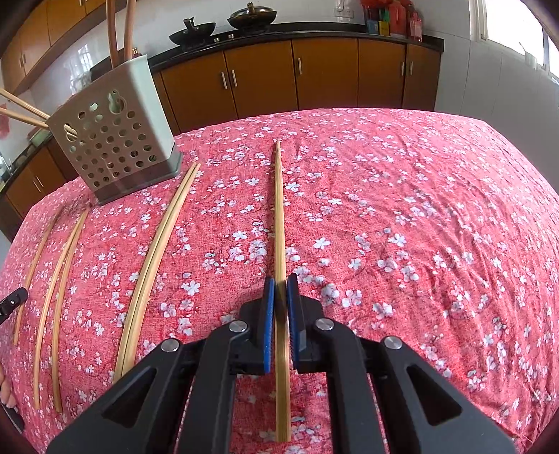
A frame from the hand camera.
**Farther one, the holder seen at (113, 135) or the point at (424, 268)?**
The holder seen at (113, 135)

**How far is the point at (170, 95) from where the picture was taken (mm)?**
1005 mm

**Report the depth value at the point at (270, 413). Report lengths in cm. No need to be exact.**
8 cm

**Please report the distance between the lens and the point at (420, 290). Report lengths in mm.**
114 mm

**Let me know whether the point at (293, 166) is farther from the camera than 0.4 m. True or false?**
False

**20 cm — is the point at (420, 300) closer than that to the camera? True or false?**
True

